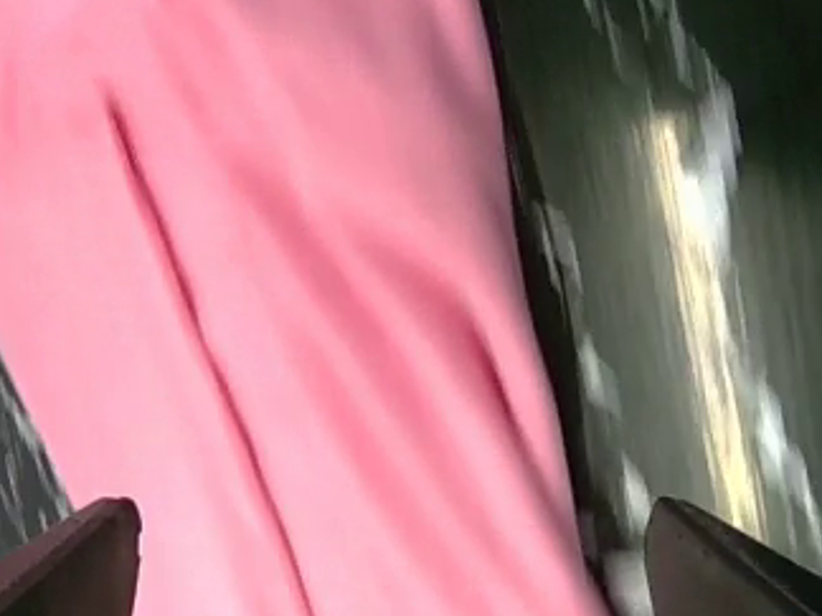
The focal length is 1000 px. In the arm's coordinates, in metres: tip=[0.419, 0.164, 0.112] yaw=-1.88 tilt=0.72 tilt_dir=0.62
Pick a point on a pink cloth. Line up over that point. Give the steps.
Pink cloth: pixel (168, 21)
Where the gripper would land: (648, 315)
Gap right in the image ≈ -0.134 m
Gap up in the image ≈ 0.055 m
Image right, in the arm's axes = (cos(yaw), sin(yaw)) = (cos(-1.88), sin(-1.88)) = (-0.304, -0.953)
Image up, in the arm's axes = (-sin(yaw), cos(yaw)) = (0.953, -0.304)
Move = gap right * image right + gap up * image up = -0.134 * (-0.304, -0.953) + 0.055 * (0.953, -0.304) = (0.093, 0.111) m
New position = tip + move = (0.419, 0.164) + (0.093, 0.111) = (0.512, 0.275) m
Length of the move = sqrt(0.093^2 + 0.111^2) = 0.145 m
Lined up already (within 0.02 m)? 0.145 >= 0.02, so no
